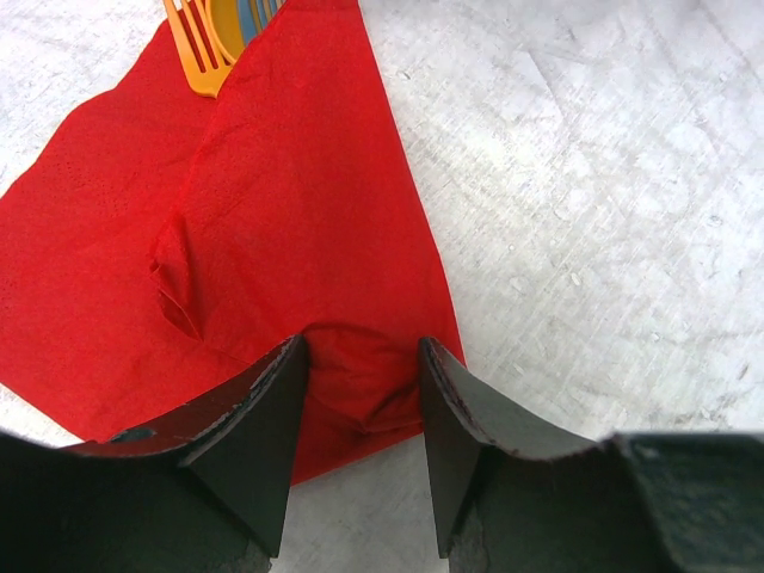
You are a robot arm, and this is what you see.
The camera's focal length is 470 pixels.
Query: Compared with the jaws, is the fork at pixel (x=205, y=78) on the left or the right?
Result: Left.
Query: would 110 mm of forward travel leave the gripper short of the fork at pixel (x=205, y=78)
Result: No.
